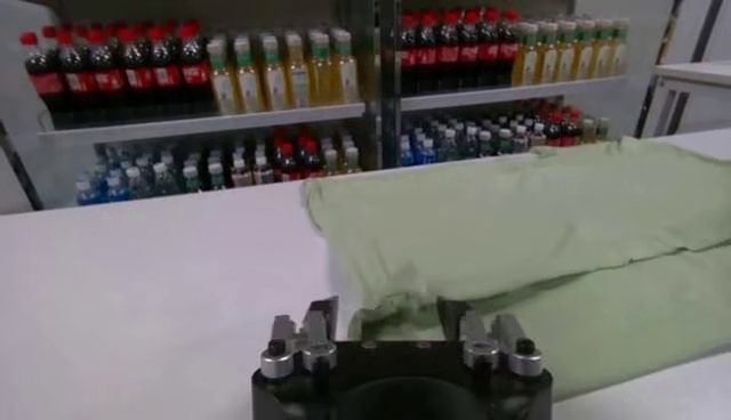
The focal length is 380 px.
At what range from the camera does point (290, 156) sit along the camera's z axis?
110.8 cm

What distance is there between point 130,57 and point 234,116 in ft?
0.873

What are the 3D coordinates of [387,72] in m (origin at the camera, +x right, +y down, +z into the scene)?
(0.051, -0.380, 1.007)

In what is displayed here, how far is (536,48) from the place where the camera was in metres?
1.167

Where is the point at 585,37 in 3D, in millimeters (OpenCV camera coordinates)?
(694, -565, 1189)

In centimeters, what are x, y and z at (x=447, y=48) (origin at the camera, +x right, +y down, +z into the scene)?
(22.9, -48.2, 109.1)

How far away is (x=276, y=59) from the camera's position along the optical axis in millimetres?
986

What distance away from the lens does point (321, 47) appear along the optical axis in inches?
39.57

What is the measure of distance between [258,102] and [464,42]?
623 mm

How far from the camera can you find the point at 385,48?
0.981 meters

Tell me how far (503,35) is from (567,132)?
40.1 centimetres

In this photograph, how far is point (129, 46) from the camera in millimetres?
905

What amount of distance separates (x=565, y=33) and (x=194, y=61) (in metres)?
1.100

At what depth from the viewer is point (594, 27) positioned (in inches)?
46.52

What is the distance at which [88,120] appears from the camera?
37.12 inches

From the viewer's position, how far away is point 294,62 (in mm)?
996
